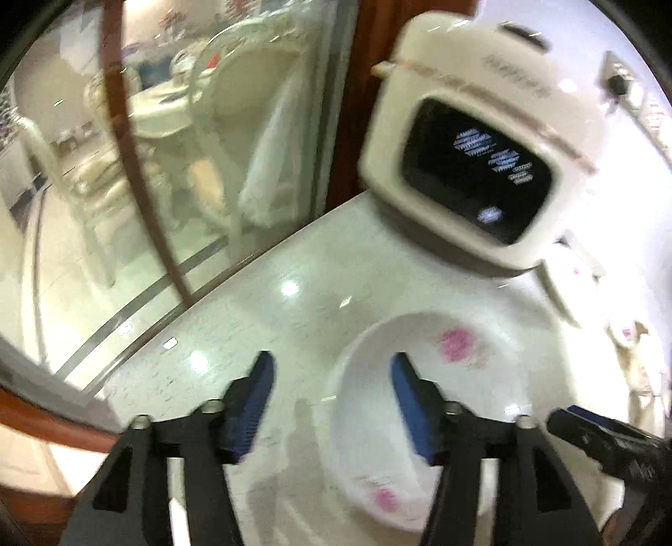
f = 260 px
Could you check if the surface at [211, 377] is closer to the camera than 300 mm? yes
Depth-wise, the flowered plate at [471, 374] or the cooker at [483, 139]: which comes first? cooker
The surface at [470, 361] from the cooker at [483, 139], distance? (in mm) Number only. 161
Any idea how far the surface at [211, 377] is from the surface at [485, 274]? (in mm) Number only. 268
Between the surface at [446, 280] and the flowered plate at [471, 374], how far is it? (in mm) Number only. 96
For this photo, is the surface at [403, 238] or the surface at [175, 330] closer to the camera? surface at [175, 330]
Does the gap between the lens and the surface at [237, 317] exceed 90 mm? yes
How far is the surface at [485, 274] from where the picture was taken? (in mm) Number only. 239
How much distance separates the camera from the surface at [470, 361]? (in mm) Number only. 169
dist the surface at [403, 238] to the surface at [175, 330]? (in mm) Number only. 223
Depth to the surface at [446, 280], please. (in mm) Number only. 230
